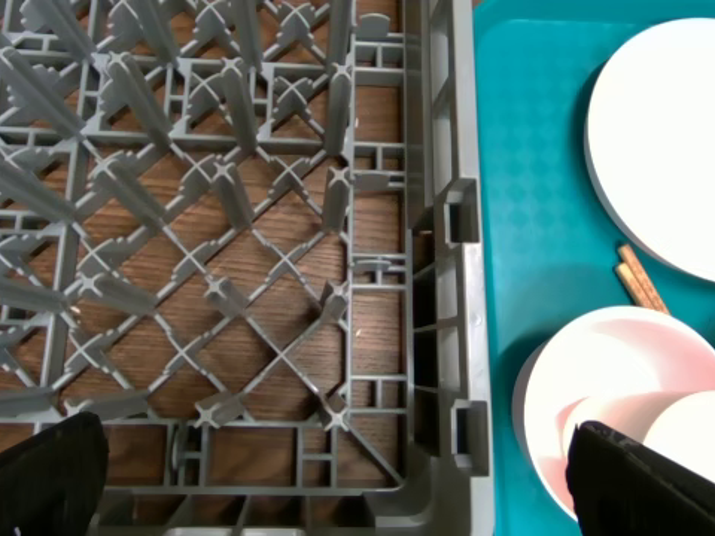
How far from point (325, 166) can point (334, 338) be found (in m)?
0.11

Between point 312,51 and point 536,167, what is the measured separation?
16.7 cm

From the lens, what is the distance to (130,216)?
29.2 centimetres

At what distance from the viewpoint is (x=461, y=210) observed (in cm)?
22.6

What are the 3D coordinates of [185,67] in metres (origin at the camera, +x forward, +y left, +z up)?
(0.299, 0.108, 0.126)

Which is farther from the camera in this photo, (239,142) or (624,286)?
(624,286)

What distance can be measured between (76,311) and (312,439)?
157 mm

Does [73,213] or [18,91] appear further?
[73,213]

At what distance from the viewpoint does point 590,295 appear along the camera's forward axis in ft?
1.03

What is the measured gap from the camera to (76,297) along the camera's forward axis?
273 millimetres

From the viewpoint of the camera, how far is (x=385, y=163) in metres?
0.31

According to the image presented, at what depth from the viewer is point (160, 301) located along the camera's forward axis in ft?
0.91

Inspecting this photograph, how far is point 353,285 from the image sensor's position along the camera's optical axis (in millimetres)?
289

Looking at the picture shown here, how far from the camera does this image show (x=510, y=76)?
340 mm

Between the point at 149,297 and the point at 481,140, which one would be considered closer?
the point at 149,297

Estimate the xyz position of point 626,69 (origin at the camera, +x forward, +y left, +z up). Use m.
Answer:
(0.333, -0.182, 0.135)

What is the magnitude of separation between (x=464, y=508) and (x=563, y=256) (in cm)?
18.5
